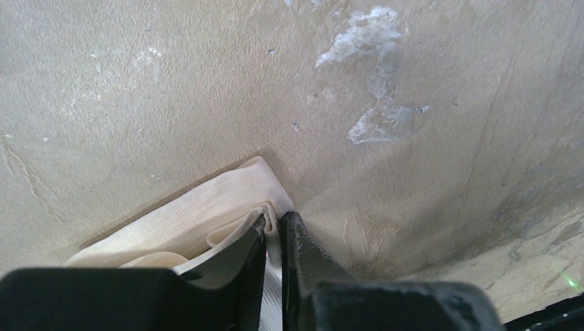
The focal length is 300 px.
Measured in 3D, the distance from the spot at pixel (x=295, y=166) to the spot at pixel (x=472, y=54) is 9 cm.
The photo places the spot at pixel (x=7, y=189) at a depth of 13 cm.
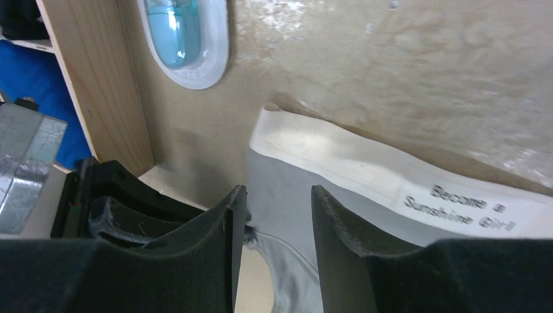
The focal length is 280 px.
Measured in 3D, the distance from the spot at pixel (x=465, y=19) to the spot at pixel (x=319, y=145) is 10 cm.
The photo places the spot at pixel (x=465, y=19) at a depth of 12 cm.
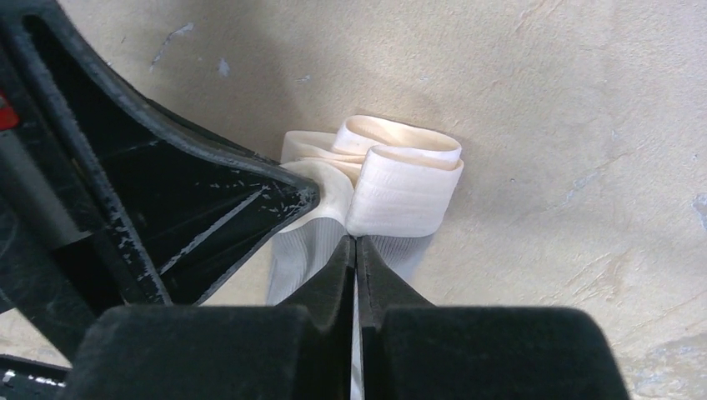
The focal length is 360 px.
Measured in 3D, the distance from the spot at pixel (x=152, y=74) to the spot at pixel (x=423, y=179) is 13 cm.
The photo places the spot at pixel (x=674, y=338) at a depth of 24 cm.
